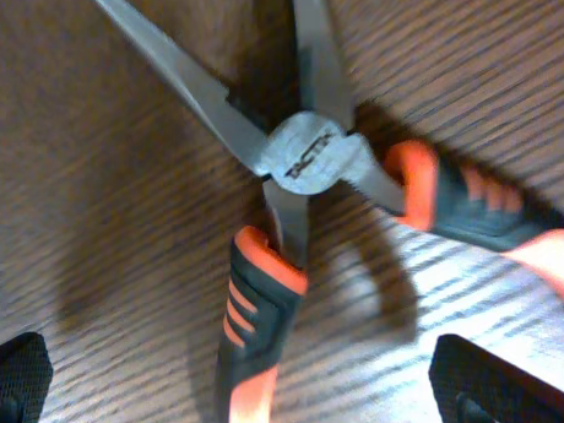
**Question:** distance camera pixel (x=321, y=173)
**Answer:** 3.1 inches, roughly.

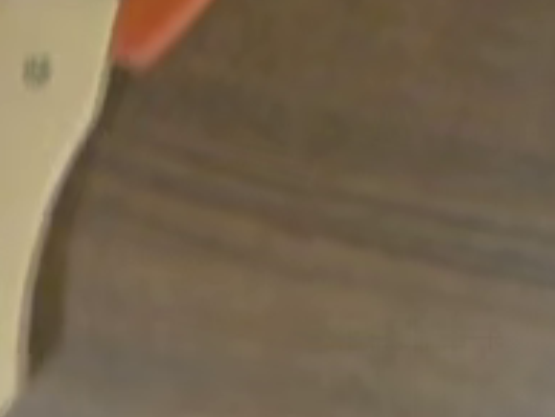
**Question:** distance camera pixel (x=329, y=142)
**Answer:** 10.3 inches, roughly.

